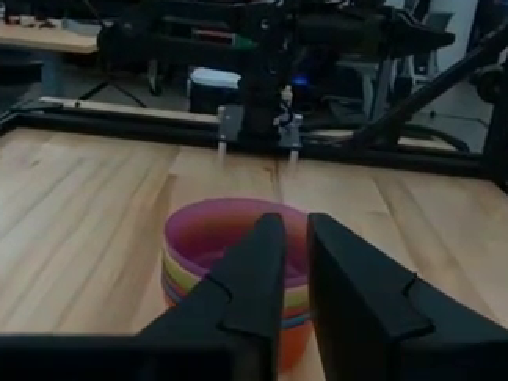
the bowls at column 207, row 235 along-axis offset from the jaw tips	25 cm
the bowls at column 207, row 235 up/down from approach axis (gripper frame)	14 cm down
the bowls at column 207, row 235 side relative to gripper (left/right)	Left
